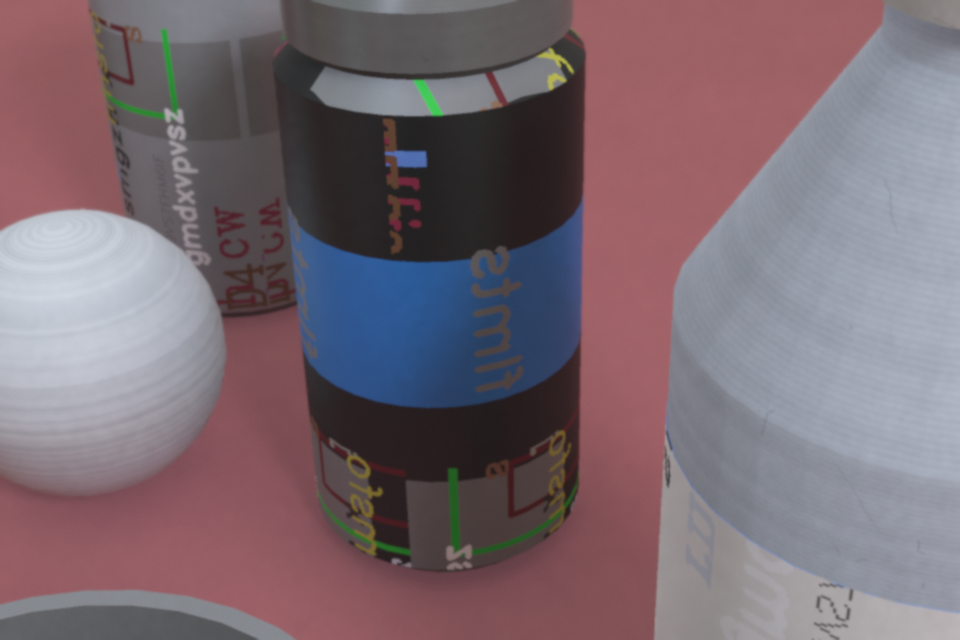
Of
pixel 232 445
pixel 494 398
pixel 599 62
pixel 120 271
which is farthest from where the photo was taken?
pixel 599 62

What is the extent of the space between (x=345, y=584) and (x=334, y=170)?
0.326 ft

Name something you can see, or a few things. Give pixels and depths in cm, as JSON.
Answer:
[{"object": "ball", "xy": [101, 353], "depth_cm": 30.9}]

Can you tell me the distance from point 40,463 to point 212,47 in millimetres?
117

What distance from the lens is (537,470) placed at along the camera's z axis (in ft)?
1.014

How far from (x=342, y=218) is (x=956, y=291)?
0.147m

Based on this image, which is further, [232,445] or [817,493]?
[232,445]

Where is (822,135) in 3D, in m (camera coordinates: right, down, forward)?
(0.038, -0.021, 0.163)

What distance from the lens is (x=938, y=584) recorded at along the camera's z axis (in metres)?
0.157

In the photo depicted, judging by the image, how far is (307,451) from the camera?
36.1cm

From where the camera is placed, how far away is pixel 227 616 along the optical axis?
0.633 feet

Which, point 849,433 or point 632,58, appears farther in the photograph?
point 632,58

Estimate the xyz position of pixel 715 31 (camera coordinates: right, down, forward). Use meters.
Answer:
(0.097, -0.119, 0.600)

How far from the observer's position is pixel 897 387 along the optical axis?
151mm

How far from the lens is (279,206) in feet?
1.305

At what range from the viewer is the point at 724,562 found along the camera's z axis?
6.88 inches

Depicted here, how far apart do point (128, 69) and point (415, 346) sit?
0.466 ft

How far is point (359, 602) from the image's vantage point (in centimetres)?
31.4
